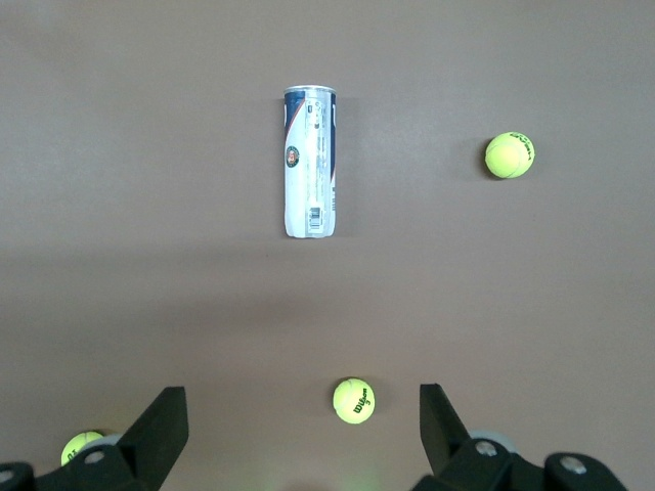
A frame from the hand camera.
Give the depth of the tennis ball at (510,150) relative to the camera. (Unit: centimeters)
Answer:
55.9cm from the camera.
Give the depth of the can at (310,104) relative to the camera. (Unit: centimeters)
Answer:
54.8cm from the camera.
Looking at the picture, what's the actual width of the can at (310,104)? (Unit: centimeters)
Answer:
I'd put it at 7.1cm.
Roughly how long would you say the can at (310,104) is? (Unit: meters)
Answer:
Approximately 0.212m.
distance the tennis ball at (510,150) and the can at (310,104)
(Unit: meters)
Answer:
It comes to 0.289m.
